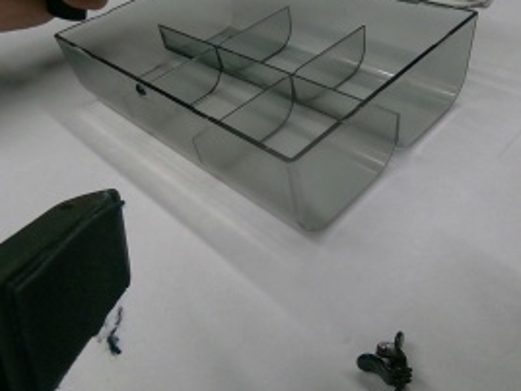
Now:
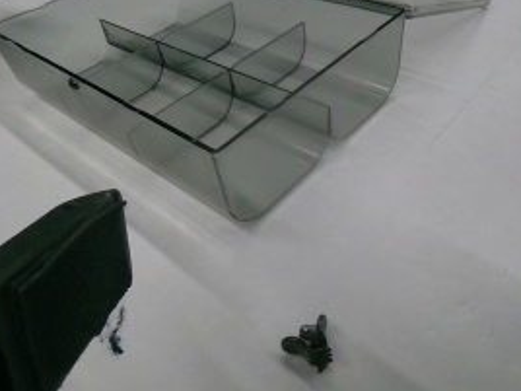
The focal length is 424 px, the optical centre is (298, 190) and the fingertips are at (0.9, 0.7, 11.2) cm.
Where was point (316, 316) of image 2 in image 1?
[392, 333]
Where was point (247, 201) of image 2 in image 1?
[314, 210]
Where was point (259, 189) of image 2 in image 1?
[326, 198]
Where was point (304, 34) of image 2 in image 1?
[364, 37]
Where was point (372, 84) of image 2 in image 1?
[439, 90]
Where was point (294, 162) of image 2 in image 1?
[361, 171]
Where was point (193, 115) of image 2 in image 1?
[254, 121]
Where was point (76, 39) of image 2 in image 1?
[136, 45]
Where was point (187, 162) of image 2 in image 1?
[256, 169]
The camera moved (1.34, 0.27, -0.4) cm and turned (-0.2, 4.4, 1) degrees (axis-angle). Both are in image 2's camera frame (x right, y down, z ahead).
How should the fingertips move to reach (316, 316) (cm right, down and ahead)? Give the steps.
In image 1: (392, 333)
Lens distortion: small
Corrected for the turn = (392, 333) rotated by (0.2, -4.4, -1) degrees = (361, 328)
Disparity in x = 361 − 316 = 45 px
Pixels from centre = 361 − 298 = 63 px
Depth = (focal length × move right − pixels from centre × move ahead) / disparity = (424 × 1.34 − 63 × (-0.4)) / 45 = (568.16 − (-25.2)) / 45 = 593.36 / 45 = 13.2 cm
Right of the camera = (x − centre x) × depth / focal length = (316 − 298) × 13.2 / 424 = 0.6 cm
Down from the camera = (y − centre y) × depth / focal length = (316 − 190) × 13.2 / 424 = 3.9 cm
Offset = (right, down, depth) − fingertips = (0.6, 3.9, 13.2) − (0.9, 0.7, 11.2) = (-0.3, 3.2, 2.0) cm
Between the fingers? no
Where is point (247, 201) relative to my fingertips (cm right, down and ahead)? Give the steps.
In image 1: (314, 210)
Lens distortion: small
Corrected for the turn = (314, 210) rotated by (0.2, -4.4, -1) degrees = (282, 209)
Disparity in x = 282 − 247 = 35 px
Pixels from centre = 282 − 298 = -16 px
Depth = (focal length × move right − pixels from centre × move ahead) / disparity = (424 × 1.34 − (-16) × (-0.4)) / 35 = (568.16 − 6.4) / 35 = 561.76 / 35 = 16.1 cm
Right of the camera = (x − centre x) × depth / focal length = (247 − 298) × 16.1 / 424 = -1.9 cm
Down from the camera = (y − centre y) × depth / focal length = (201 − 190) × 16.1 / 424 = 0.4 cm
Offset = (right, down, depth) − fingertips = (-1.9, 0.4, 16.1) − (0.9, 0.7, 11.2) = (-2.8, -0.3, 4.9) cm
Between the fingers? no
